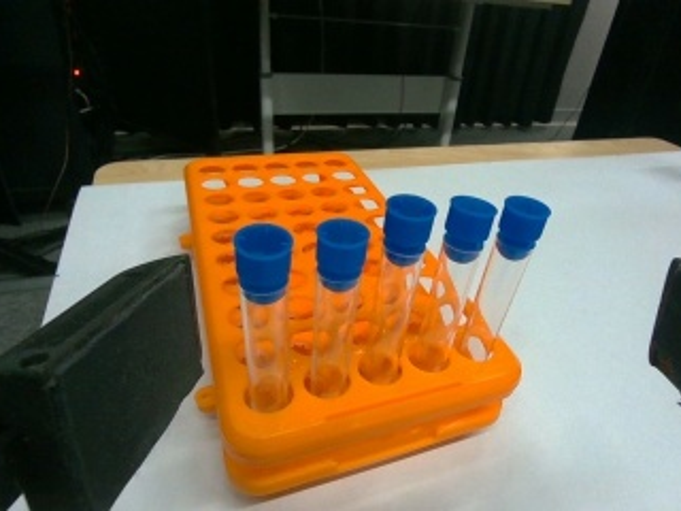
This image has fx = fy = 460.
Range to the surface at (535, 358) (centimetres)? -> 26 centimetres
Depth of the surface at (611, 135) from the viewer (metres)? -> 1.42 metres
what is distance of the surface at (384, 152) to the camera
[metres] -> 0.57 metres
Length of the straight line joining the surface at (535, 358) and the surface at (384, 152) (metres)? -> 0.36 metres
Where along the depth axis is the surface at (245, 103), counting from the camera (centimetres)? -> 207 centimetres
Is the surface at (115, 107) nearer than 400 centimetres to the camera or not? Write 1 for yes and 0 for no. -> 1
